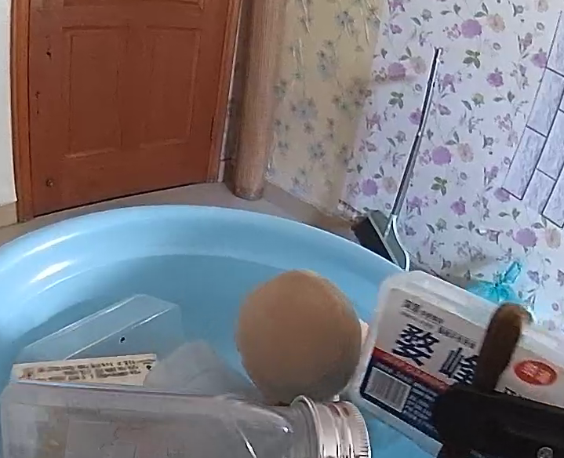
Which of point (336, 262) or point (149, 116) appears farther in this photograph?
point (149, 116)

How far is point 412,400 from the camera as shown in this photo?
0.144 m

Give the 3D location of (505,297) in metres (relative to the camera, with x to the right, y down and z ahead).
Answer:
(0.639, 0.157, 1.257)

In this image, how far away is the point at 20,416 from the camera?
0.269 feet

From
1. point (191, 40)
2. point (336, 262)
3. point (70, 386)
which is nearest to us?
point (70, 386)

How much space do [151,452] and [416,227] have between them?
5.112ft

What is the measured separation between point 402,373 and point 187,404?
79mm

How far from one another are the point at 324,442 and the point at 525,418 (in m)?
0.064

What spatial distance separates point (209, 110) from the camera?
1.904m

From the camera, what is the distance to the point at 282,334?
0.152m

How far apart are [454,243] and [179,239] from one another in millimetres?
1347

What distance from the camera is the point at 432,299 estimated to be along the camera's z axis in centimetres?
14.5

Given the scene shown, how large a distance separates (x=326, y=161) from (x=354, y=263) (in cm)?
153.6

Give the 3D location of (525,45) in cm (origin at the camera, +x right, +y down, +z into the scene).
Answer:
(71.5, -55.7, 119.6)

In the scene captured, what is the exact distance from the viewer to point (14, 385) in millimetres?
86

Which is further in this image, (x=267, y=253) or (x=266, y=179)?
(x=266, y=179)

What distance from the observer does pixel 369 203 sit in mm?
1693

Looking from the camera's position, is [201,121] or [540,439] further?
[201,121]

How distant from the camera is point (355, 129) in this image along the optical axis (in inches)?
65.78

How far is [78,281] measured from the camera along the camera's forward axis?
0.777 feet

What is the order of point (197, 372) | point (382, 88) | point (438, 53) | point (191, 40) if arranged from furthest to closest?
point (191, 40) → point (382, 88) → point (438, 53) → point (197, 372)

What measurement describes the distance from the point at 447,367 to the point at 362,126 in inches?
62.25

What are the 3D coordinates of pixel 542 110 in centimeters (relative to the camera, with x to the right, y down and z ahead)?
(74.8, -37.1, 120.9)
